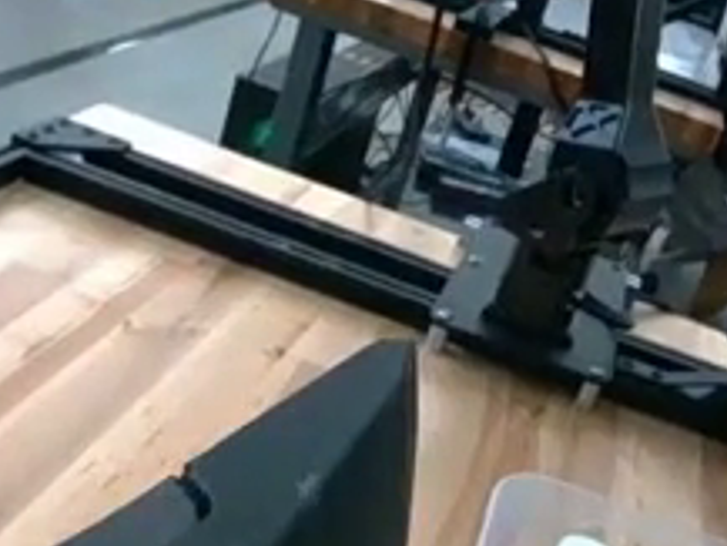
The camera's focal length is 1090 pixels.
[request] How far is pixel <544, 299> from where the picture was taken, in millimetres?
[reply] 714 millimetres
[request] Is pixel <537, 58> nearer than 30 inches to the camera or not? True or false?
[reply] false
